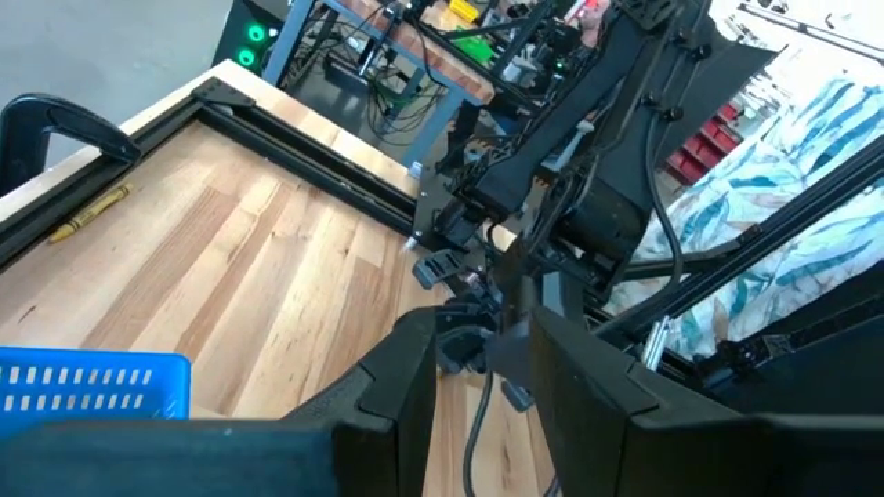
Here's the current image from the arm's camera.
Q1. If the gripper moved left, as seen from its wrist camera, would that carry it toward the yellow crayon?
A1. yes

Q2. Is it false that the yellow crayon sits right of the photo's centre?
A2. yes

